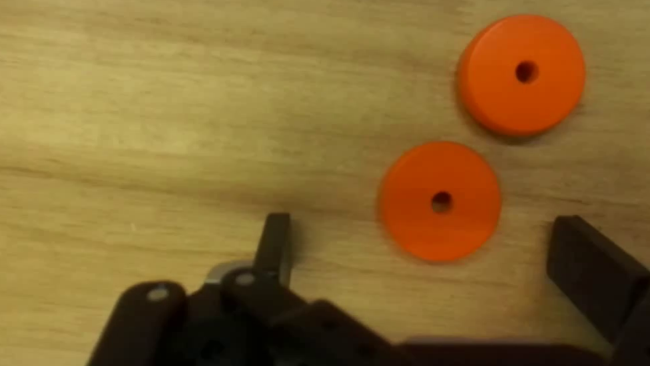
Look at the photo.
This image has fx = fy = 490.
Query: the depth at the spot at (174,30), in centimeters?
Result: Depth: 15.7 centimeters.
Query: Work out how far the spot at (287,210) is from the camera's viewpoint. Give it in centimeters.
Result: About 16.1 centimeters.
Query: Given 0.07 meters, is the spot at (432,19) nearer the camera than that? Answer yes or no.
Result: No
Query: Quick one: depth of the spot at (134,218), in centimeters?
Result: Close to 16.2 centimeters.
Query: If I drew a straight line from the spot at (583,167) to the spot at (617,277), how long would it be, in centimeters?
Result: About 4.5 centimeters.
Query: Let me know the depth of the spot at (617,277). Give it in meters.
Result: The spot at (617,277) sits about 0.126 meters away.
